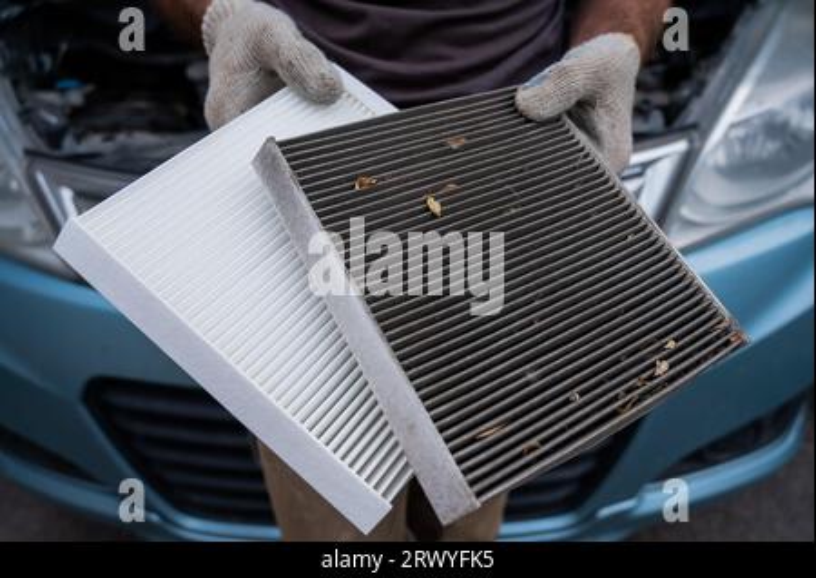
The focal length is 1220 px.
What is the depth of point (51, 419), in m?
0.957
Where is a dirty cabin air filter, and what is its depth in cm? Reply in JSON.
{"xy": [552, 307], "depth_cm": 76.3}
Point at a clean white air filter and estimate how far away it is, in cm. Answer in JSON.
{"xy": [245, 301], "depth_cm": 74.4}
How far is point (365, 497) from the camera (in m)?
0.703
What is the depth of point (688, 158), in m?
1.000
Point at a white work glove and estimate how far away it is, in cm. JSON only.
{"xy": [590, 93], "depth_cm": 88.6}
